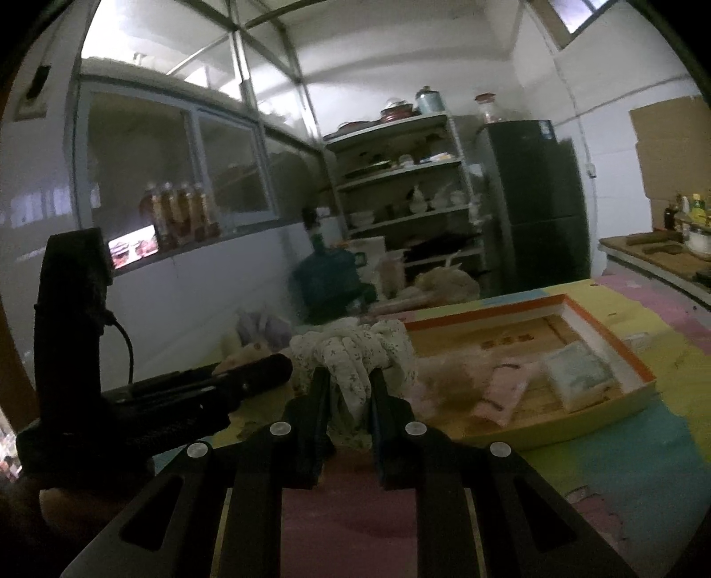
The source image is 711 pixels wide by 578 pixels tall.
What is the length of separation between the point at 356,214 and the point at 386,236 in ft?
0.990

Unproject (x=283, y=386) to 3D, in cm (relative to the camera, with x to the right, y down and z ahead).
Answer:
(-4.1, 5.1, 16.1)

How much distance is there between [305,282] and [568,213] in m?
1.838

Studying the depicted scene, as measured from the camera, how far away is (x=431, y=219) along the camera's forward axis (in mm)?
2036

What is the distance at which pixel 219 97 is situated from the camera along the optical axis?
92.5 centimetres

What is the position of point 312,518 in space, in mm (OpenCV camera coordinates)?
(-29, 167, 164)

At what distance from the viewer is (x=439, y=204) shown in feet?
6.028

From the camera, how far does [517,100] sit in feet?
5.189

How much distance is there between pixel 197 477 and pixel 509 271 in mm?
2122

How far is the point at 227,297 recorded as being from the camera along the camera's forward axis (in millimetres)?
743

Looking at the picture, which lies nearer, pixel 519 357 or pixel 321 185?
pixel 519 357

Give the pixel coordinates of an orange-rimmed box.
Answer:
[631,356]

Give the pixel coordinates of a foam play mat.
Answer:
[622,467]

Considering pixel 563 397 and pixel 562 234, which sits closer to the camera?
pixel 563 397

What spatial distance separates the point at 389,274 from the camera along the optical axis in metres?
1.513

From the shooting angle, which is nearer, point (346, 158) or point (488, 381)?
point (488, 381)

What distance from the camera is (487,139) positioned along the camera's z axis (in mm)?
1447

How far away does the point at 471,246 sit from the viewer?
189.9 centimetres

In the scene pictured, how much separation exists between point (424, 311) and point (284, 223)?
90.4 cm
